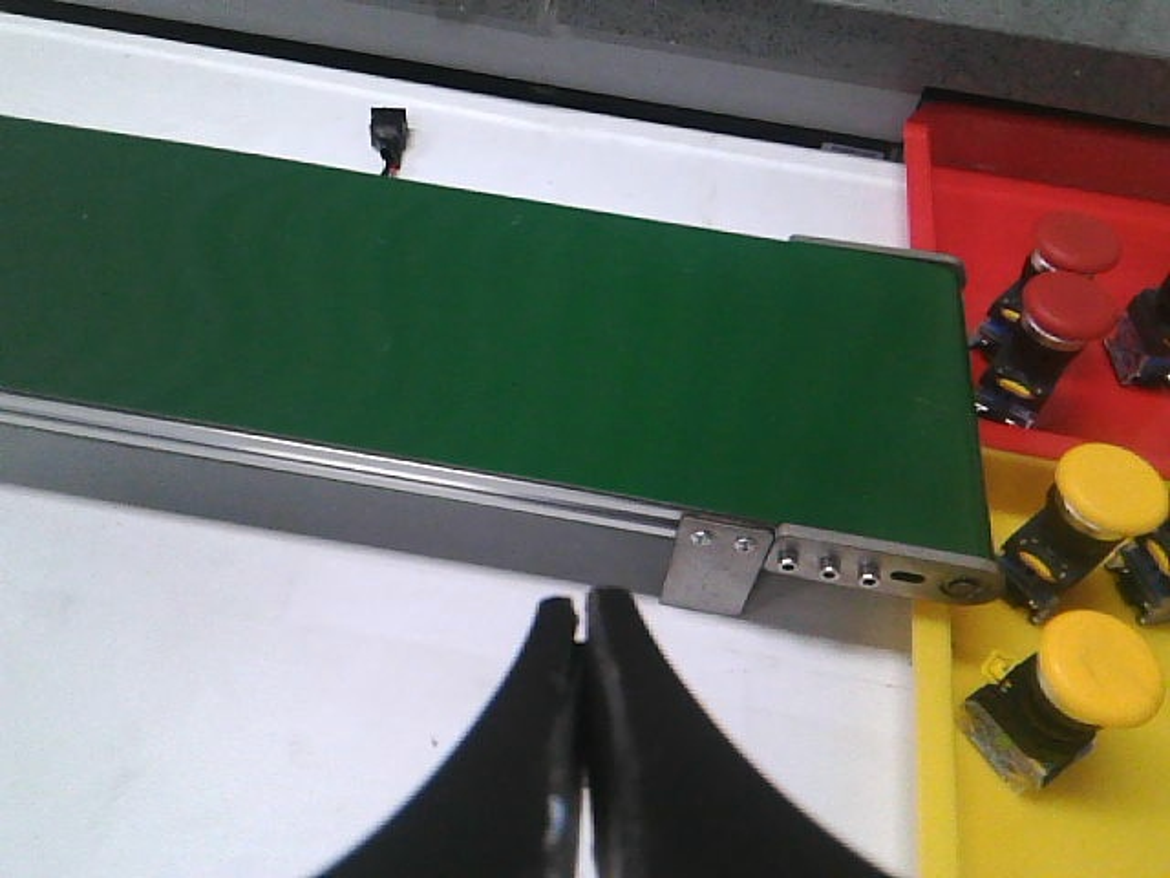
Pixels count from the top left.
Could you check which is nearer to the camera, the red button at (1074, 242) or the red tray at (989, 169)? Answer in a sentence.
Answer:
The red button is closer to the camera.
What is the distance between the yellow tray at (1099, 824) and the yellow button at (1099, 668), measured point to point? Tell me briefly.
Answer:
Best guess: 8.8 centimetres.
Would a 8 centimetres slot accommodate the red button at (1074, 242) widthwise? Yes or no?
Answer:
yes
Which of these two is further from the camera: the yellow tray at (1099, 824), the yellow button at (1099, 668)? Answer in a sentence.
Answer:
That would be the yellow tray.
